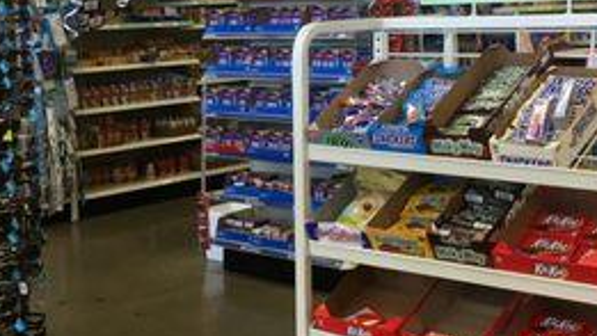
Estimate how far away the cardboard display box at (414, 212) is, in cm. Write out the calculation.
Edge pixels: (431, 177), (397, 253)
Actual span ~ 20.1 cm
Span in pixels = sqrt((431 - 397)**2 + (253 - 177)**2) = 83 px
Focal length ~ 920 px
Distance = focal length * actual span / span in pixels = 920 * 20.1 / 83 = 222.8 cm
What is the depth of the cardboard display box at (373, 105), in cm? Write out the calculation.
Edge pixels: (402, 57), (334, 145)
Actual span ~ 29.2 cm
Span in pixels = sqrt((402 - 334)**2 + (145 - 57)**2) = 111 px
Distance = focal length * actual span / span in pixels = 920 * 29.2 / 111 = 242.0 cm
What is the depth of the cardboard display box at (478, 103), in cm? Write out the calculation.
Edge pixels: (511, 51), (448, 156)
Actual span ~ 28.7 cm
Span in pixels = sqrt((511 - 448)**2 + (156 - 51)**2) = 122 px
Distance = focal length * actual span / span in pixels = 920 * 28.7 / 122 = 216.4 cm
